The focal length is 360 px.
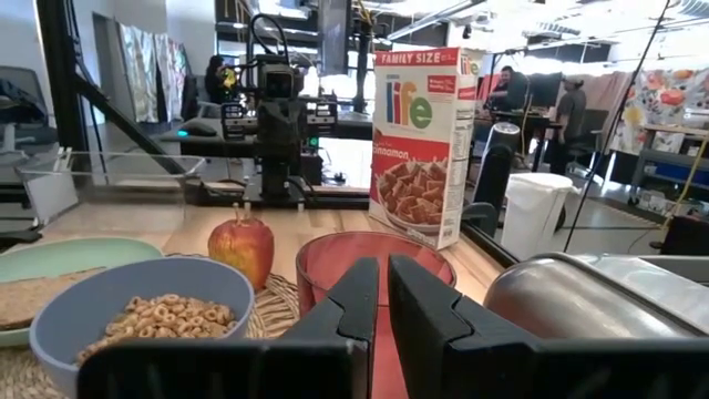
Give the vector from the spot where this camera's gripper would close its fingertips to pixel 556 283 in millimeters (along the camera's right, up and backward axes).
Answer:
(76, -16, -41)

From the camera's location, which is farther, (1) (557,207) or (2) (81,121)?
(1) (557,207)

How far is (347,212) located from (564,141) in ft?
15.295

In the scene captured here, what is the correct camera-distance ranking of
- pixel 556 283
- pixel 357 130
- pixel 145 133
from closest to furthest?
pixel 556 283
pixel 145 133
pixel 357 130

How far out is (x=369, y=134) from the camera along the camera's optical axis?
1283 millimetres

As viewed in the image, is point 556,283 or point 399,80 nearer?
point 556,283

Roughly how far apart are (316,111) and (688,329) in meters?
0.547

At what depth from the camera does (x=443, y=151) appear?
0.574 metres

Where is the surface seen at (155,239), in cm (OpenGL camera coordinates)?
(-29.8, -5.8, -54.4)

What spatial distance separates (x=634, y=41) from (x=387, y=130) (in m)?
6.220

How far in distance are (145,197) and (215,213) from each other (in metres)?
0.131

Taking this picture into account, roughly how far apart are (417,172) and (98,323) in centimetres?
48.4

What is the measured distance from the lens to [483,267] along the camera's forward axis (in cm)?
55.6

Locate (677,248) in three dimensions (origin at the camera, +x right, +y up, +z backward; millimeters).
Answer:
(1930, -278, -2097)

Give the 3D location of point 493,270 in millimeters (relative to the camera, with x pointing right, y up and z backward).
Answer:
(218, -106, -546)

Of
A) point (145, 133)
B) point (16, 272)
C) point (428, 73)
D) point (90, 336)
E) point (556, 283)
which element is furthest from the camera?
point (145, 133)

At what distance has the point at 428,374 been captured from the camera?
2.96 inches

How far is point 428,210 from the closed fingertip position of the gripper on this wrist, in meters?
0.519

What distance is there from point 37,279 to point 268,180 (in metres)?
0.421

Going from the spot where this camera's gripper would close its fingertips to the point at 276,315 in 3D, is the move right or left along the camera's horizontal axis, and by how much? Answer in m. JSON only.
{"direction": "left", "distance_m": 0.092}

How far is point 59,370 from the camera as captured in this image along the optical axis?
0.705ft

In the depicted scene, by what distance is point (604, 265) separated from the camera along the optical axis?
6.26 inches

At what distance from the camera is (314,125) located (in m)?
0.603

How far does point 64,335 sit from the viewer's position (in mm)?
273

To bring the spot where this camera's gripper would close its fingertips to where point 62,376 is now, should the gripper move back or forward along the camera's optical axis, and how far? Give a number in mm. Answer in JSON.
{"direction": "forward", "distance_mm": 109}

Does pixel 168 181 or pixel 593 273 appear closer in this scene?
pixel 593 273

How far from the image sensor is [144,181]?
574mm
